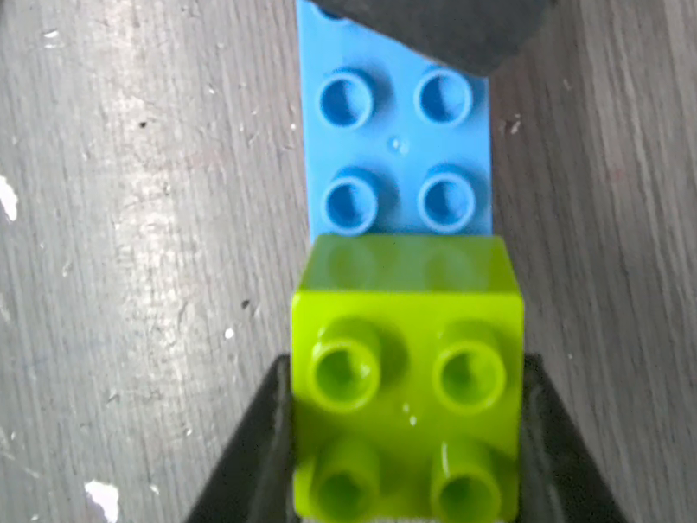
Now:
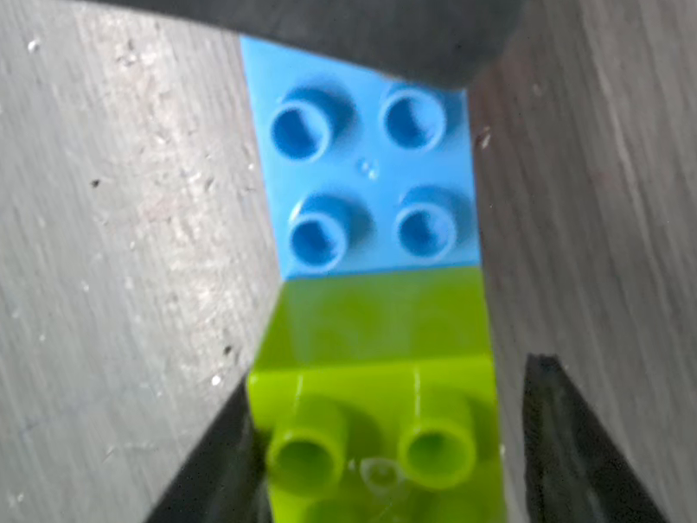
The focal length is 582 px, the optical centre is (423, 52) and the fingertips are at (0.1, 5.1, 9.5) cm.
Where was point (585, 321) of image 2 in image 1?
[592, 311]
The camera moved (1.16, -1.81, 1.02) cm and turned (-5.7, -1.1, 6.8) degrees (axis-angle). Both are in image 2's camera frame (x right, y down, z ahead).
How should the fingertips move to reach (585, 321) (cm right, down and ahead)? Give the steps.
Match in image 1: (592, 311)
Lens distortion: small
With the camera's turn undone = (592, 311) rotated by (5.7, 1.1, -6.8) degrees = (623, 224)
Disparity in y = 224 - 321 = -97 px
Pixels from centre = 224 - 52 = 172 px
Depth = (focal length * move down - pixels from centre * move ahead) / disparity = (582 * (-1.81) - 172 * 1.02) / (-97) = (-1053.42 - 175.44) / (-97) = -1228.86 / (-97) = 12.7 cm
Right of the camera ≈ 3.5 cm
Down from the camera ≈ 5.4 cm
Offset = (right, down, depth) - fingertips = (3.5, 5.4, 12.7) - (0.1, 5.1, 9.5) = (3.4, 0.3, 3.2) cm
Between the fingers? no
